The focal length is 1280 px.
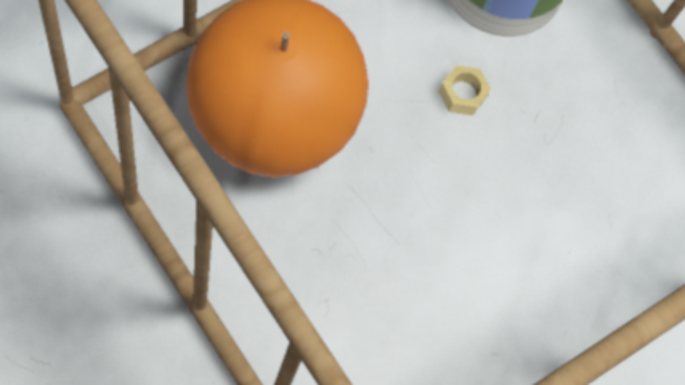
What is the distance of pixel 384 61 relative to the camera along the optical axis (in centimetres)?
49.4

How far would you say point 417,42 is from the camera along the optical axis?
1.635 feet

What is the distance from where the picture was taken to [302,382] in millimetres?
449

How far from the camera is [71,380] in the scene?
43.9 cm

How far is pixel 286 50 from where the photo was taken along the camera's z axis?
0.424 meters

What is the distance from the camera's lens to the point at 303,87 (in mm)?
424
